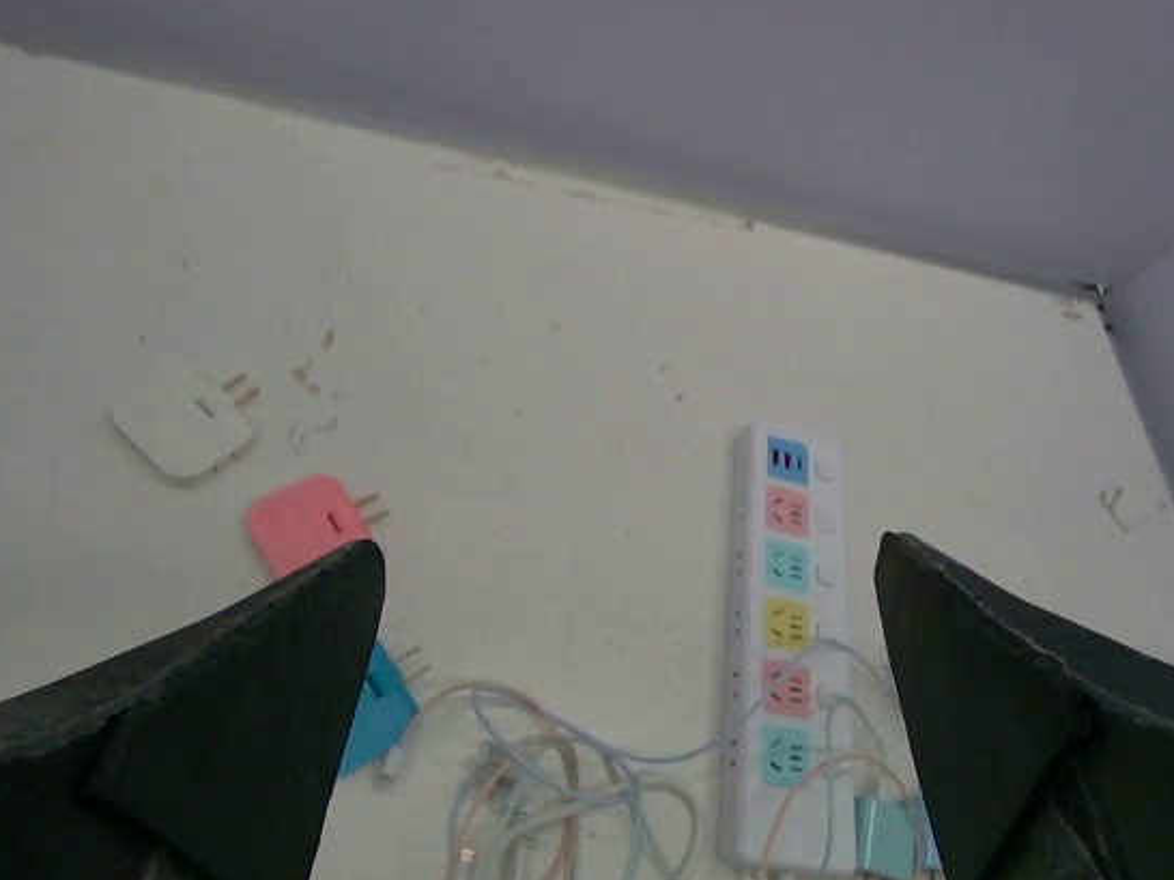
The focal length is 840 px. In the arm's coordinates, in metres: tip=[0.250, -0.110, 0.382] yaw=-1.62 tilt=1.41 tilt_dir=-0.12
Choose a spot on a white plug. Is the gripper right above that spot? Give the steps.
White plug: pixel (183, 420)
Where the gripper would land: (402, 801)
Offset right in the image ≈ -0.155 m
Offset up in the image ≈ 0.192 m
Image right, in the arm's axes = (cos(yaw), sin(yaw)) = (cos(-1.62), sin(-1.62)) = (-0.049, -0.999)
Image up, in the arm's axes = (-sin(yaw), cos(yaw)) = (0.999, -0.049)
Move = offset right × image right + offset up × image up = -0.155 × (-0.049, -0.999) + 0.192 × (0.999, -0.049) = (0.199, 0.145) m
New position = tip + move = (0.250, -0.110) + (0.199, 0.145) = (0.449, 0.035) m
Length of the move = √(0.199² + 0.145²) = 0.246 m
Lined up (within 0.02 m)? 0.246 ≥ 0.02, so no
